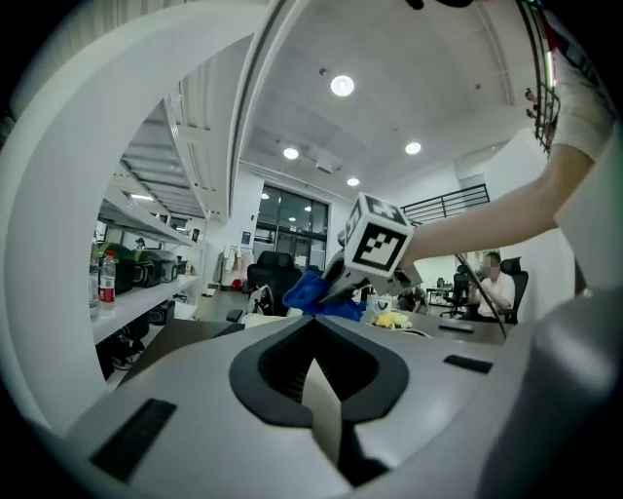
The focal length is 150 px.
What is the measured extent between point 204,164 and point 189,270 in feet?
6.286

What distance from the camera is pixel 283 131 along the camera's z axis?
454.9 cm

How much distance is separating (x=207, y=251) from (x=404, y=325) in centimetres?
550.3

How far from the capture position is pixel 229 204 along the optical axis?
381.8 centimetres

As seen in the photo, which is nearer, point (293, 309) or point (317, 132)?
point (293, 309)

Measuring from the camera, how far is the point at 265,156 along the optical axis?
5.573 metres

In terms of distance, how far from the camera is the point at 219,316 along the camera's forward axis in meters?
2.569

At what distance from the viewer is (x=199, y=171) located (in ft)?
7.442

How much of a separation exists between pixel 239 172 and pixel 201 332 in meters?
6.304

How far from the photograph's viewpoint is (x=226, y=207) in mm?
3418

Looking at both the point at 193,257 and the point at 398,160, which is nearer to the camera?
the point at 193,257

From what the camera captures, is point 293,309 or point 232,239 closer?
point 293,309

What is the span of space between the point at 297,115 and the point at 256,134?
1758 millimetres

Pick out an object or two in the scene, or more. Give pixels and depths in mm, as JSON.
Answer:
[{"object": "cloth", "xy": [315, 292], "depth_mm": 244}]

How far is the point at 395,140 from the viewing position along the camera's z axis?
4.277 metres

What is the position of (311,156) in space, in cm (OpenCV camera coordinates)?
(0.7, -345.4, 526.3)

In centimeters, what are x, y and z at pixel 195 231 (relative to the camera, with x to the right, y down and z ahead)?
(-147.0, -16.2, 156.3)

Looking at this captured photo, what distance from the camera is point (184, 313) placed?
1.306 metres
